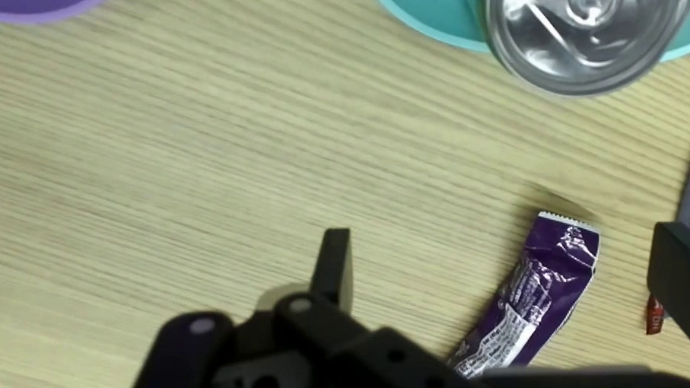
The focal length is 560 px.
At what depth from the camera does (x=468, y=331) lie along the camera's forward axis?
33.0cm

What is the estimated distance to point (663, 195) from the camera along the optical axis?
0.920 ft

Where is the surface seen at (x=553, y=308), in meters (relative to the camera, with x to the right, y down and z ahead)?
(0.110, 0.061, 0.285)

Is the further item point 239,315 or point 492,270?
point 239,315

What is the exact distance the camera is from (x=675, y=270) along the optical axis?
0.137m

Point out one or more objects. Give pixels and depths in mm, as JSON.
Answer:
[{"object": "purple-wrapped snack bar", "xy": [536, 297], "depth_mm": 283}]

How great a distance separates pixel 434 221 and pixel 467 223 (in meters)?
0.018

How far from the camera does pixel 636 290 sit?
0.310 meters

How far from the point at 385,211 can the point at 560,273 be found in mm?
97

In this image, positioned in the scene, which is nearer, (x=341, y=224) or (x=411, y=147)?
(x=411, y=147)

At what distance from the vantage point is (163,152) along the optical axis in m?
0.289

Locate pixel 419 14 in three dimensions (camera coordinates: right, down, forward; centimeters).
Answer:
(3.0, -7.2, 22.2)

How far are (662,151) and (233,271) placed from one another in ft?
0.781

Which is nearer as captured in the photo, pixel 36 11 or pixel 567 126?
pixel 36 11

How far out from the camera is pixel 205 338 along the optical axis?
0.344 feet

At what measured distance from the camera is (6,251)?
12.71 inches

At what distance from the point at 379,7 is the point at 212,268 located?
0.557 feet

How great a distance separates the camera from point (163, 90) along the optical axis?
0.274 m
